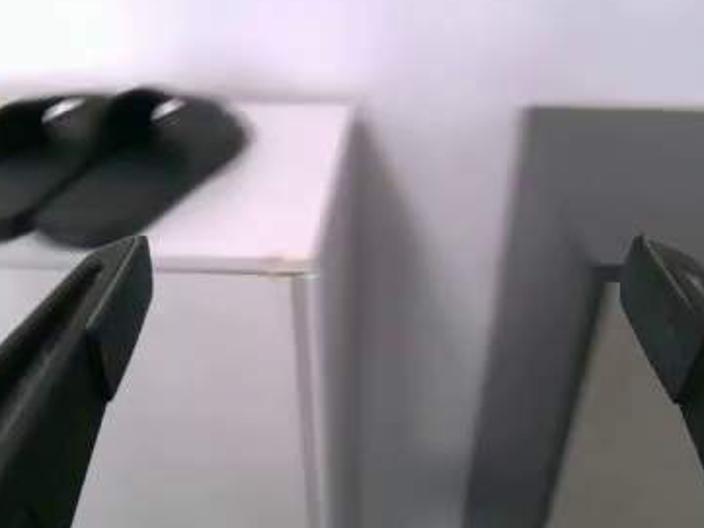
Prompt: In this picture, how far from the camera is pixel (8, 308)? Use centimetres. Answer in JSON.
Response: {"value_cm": 42.5}

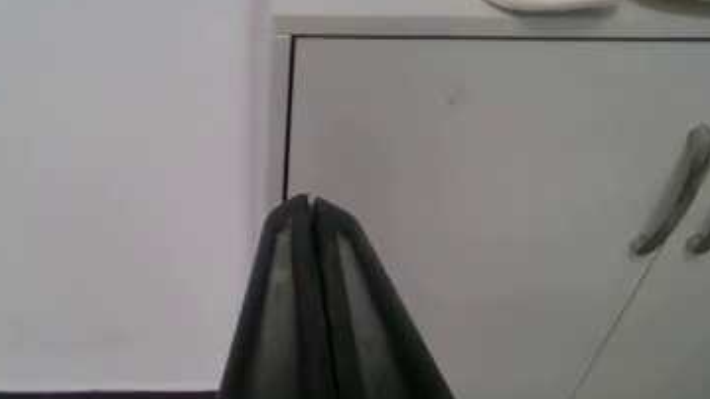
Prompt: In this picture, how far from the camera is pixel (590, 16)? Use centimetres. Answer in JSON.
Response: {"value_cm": 27.8}

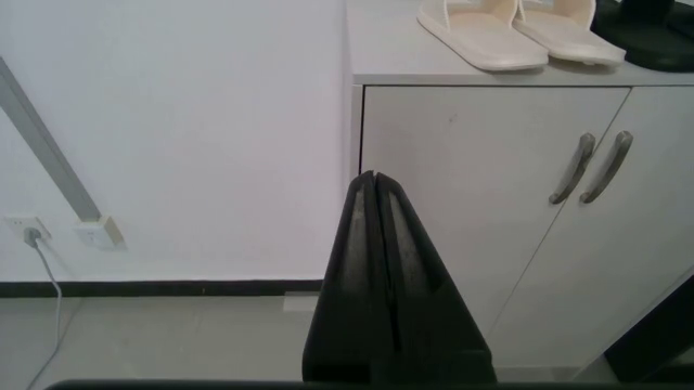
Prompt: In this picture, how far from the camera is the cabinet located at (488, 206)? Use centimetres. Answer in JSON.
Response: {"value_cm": 33.7}

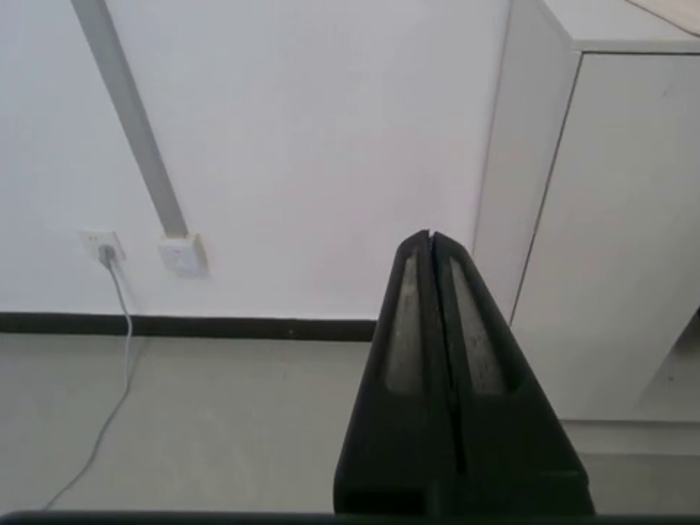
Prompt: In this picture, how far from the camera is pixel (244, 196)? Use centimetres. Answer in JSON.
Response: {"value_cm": 68.9}

